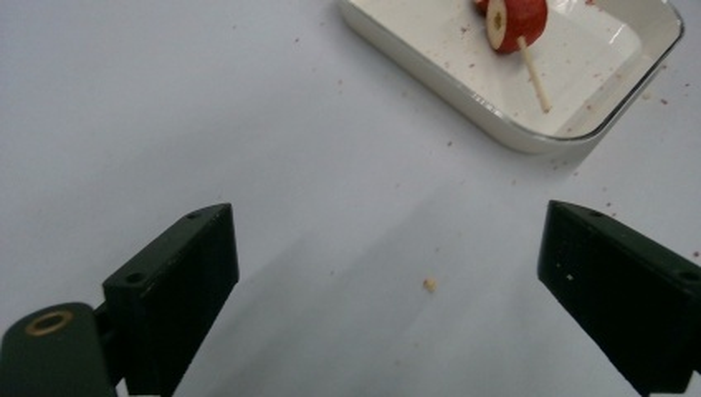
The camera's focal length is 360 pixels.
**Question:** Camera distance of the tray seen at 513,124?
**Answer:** 14.2 cm from the camera.

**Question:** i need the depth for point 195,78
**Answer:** The camera is 16.1 cm from point 195,78.

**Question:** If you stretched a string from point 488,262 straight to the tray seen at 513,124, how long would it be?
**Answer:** About 5.5 cm, straight-line.

